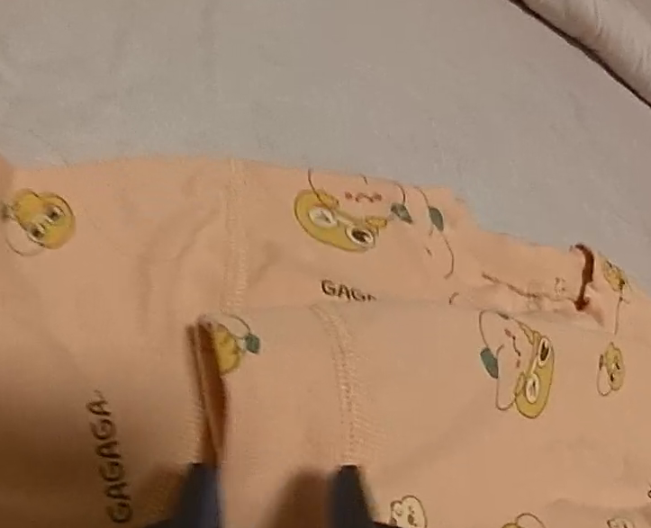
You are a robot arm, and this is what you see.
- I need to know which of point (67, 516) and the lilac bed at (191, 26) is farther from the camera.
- The lilac bed at (191, 26).
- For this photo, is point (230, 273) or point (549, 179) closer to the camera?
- Point (230, 273).
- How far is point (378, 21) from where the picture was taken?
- About 33 centimeters.
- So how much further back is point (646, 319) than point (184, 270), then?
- About 11 centimeters.
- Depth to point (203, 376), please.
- About 14 centimeters.
